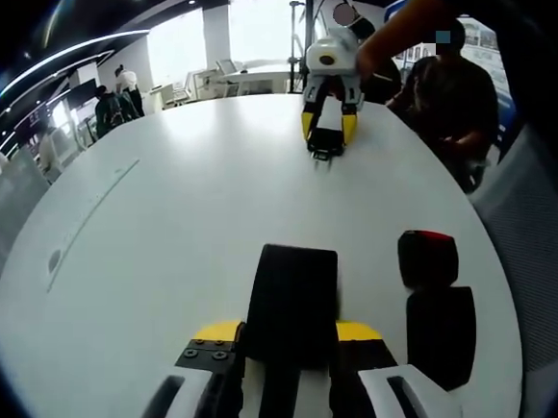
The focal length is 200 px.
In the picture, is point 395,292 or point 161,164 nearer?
point 395,292

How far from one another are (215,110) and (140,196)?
0.402 metres

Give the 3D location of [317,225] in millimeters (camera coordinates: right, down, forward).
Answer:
(38, 16, 193)

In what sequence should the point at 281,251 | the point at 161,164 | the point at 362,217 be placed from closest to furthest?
1. the point at 281,251
2. the point at 362,217
3. the point at 161,164

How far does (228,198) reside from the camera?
22.9cm

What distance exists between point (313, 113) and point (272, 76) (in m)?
1.537

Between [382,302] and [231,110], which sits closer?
[382,302]

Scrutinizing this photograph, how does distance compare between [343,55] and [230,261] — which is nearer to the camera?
[230,261]

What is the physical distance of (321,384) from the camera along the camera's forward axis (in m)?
0.092

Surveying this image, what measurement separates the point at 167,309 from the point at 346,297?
0.471 feet

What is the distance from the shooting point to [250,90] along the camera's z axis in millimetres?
1972

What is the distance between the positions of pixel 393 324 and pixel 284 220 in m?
0.137

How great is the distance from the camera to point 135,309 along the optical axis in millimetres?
130

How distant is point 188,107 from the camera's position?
0.665 m

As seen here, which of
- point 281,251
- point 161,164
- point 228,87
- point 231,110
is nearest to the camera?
point 281,251

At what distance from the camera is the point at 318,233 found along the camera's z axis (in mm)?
186

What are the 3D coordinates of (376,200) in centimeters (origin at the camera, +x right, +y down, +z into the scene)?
(11.3, -1.2, 21.7)

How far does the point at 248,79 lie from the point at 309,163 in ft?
5.589

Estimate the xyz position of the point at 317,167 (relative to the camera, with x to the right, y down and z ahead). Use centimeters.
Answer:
(5.2, -5.6, 26.9)

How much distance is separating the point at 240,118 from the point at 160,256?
385 mm

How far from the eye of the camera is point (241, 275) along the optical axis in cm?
15.7

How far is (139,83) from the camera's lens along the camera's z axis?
2909 mm

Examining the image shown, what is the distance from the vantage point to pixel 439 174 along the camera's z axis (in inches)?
10.42
